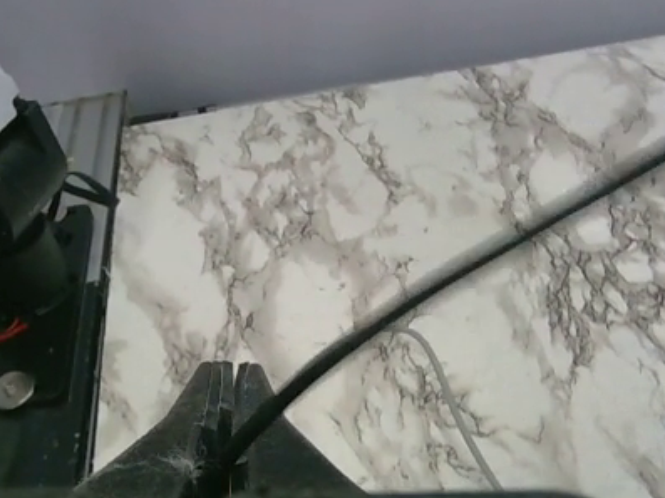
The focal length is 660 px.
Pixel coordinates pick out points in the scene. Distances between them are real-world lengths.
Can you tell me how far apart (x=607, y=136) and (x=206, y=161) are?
1.105 ft

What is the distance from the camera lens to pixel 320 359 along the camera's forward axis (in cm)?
40.1

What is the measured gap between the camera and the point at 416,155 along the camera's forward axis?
1.861 feet

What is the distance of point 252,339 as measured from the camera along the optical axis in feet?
1.407

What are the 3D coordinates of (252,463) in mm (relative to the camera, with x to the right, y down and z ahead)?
(-11, 28, 84)

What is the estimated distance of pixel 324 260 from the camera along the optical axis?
48.0cm

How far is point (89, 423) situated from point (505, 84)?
477mm

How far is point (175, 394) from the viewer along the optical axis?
399 millimetres

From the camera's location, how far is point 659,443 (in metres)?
0.360

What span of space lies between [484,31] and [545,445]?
0.475 meters

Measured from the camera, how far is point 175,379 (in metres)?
0.407

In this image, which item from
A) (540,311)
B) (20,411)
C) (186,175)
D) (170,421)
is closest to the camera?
(170,421)

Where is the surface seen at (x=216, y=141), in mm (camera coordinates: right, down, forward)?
(-107, -98, 607)

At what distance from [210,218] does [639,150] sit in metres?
0.345

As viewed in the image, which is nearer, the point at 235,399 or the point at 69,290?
the point at 235,399

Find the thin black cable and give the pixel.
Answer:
(530, 230)

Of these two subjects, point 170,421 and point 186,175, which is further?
point 186,175

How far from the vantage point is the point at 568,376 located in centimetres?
39.5
